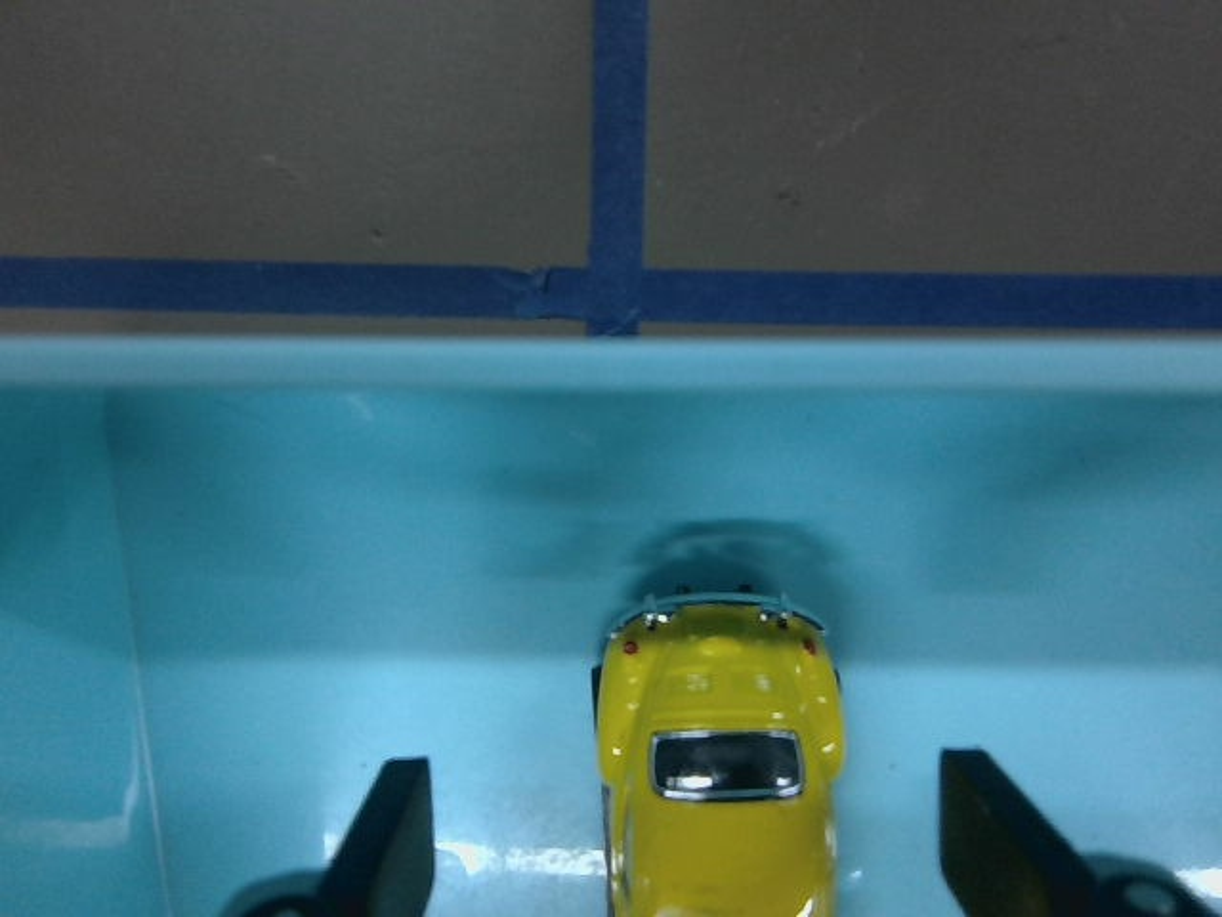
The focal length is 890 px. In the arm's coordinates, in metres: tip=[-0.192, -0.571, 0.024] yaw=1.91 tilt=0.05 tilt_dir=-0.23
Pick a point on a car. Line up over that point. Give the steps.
Car: pixel (715, 686)
Where the gripper would land: (680, 778)
Gap right in the picture ≈ 0.007 m
Gap up in the picture ≈ 0.019 m
Picture right, in the arm's axes = (cos(yaw), sin(yaw)) = (cos(1.91), sin(1.91)) = (-0.333, 0.943)
Picture up, in the arm's axes = (-sin(yaw), cos(yaw)) = (-0.943, -0.333)
Move = gap right * picture right + gap up * picture up = 0.007 * (-0.333, 0.943) + 0.019 * (-0.943, -0.333) = (-0.020, 0.000) m
Target = tip + move = (-0.192, -0.571) + (-0.020, 0.000) = (-0.212, -0.571) m
Distance to move = sqrt((-0.020)^2 + 0.000^2) = 0.02000 m
Lined up before moving (within 0.02 m)? 0.02000 >= 0.02, so no
